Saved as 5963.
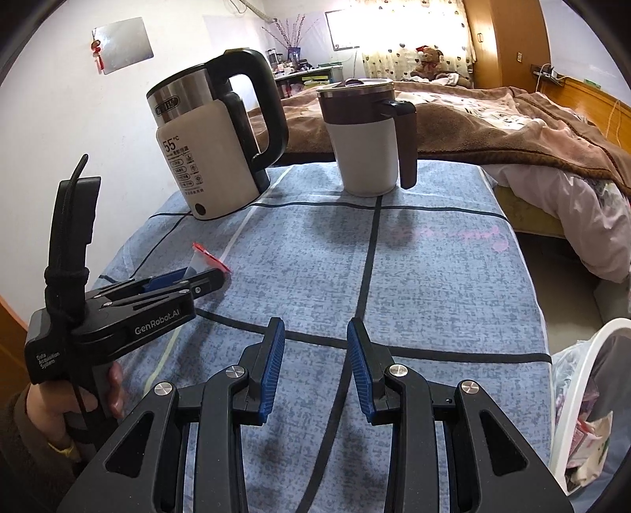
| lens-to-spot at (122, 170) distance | 0.947 m |
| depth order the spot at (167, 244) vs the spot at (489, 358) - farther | The spot at (167, 244) |
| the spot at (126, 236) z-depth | 1.051 m |
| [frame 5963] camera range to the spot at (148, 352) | 0.186 m |
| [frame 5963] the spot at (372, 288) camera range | 0.187 m |
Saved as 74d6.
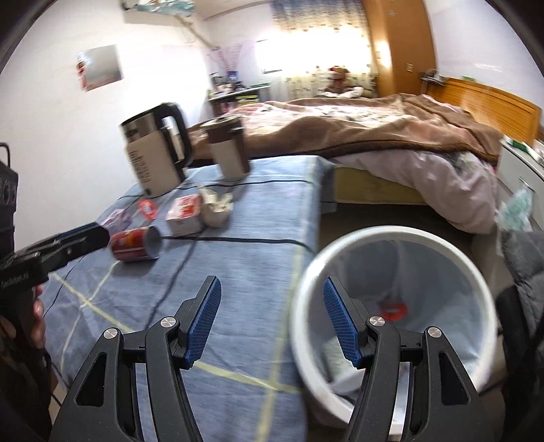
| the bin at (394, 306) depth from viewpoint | 0.281 m |
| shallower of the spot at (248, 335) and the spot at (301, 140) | The spot at (248, 335) |
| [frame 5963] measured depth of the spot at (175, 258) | 0.281 m |
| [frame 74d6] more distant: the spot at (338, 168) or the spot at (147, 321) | The spot at (338, 168) |
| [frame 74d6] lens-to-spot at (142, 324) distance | 0.197 m |
